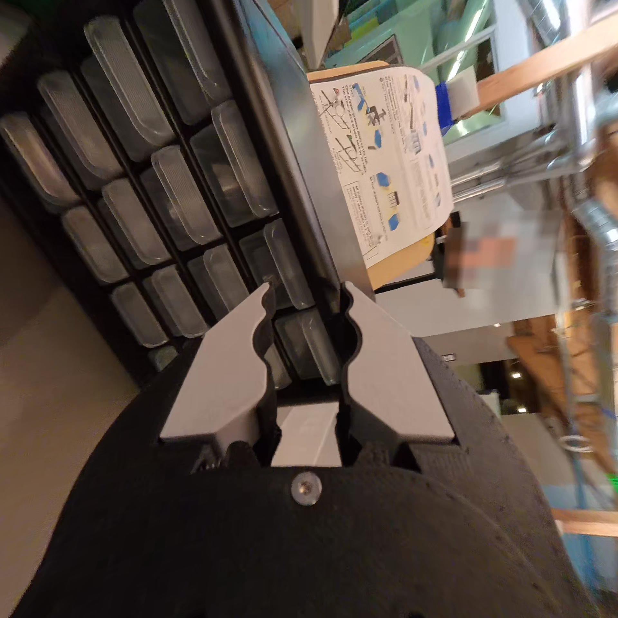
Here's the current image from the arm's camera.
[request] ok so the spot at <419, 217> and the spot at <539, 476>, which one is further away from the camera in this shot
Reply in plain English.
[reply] Ranking the spot at <419, 217> and the spot at <539, 476> by depth, the farther comes out as the spot at <539, 476>.
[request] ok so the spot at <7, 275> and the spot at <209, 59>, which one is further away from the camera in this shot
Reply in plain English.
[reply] Ranking the spot at <7, 275> and the spot at <209, 59> by depth, the farther comes out as the spot at <7, 275>.
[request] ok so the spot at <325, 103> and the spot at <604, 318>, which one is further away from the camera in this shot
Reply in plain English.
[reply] Ranking the spot at <325, 103> and the spot at <604, 318> by depth, the farther comes out as the spot at <604, 318>.
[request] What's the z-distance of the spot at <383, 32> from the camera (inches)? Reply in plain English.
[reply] The picture puts the spot at <383, 32> at a depth of 148.9 inches.
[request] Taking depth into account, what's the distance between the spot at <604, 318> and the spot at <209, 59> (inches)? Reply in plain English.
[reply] The real-world distance between the spot at <604, 318> and the spot at <209, 59> is approximately 158.9 inches.
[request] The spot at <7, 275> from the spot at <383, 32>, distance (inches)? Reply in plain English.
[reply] The distance of the spot at <7, 275> from the spot at <383, 32> is about 218.3 inches.
